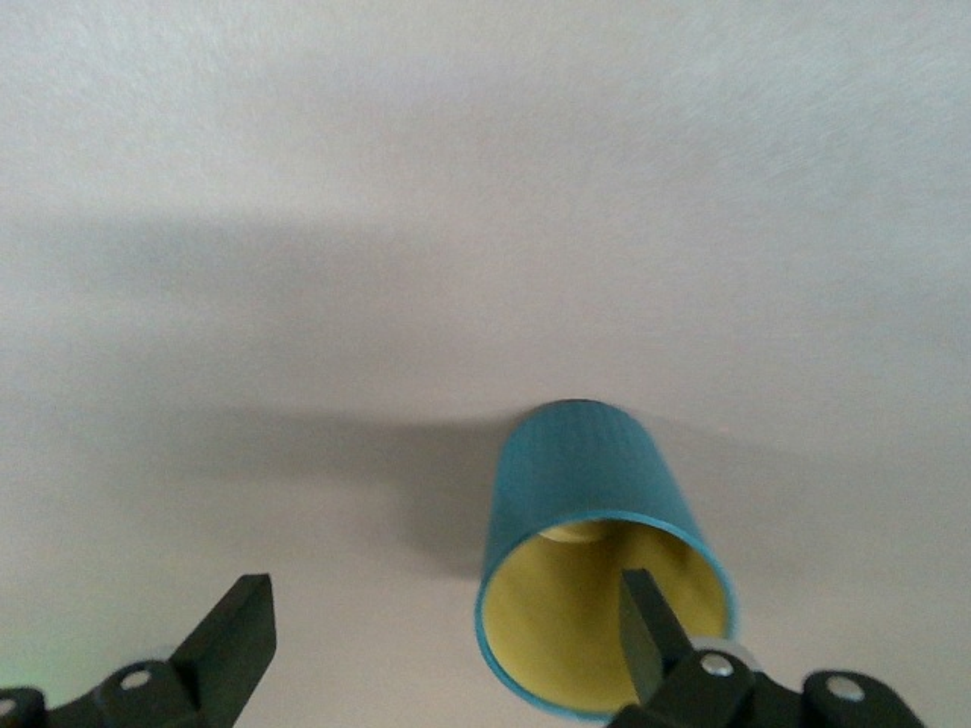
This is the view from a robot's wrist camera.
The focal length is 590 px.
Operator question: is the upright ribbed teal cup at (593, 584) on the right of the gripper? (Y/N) Y
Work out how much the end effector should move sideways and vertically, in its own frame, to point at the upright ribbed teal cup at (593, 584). Move the gripper 54 mm right and 38 mm down.
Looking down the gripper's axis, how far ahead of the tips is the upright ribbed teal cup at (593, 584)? Around 70 mm to go.
